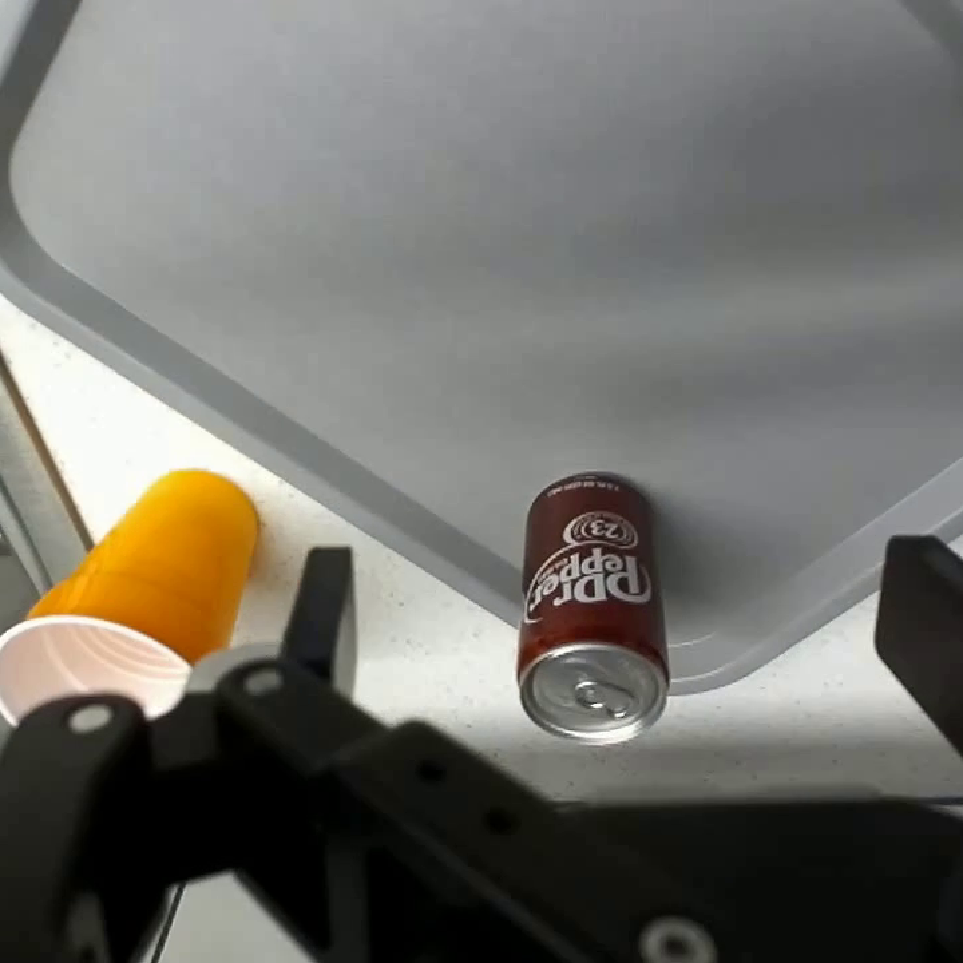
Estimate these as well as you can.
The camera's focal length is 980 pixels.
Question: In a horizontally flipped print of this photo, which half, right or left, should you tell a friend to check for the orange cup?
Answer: right

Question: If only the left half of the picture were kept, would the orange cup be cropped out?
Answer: no

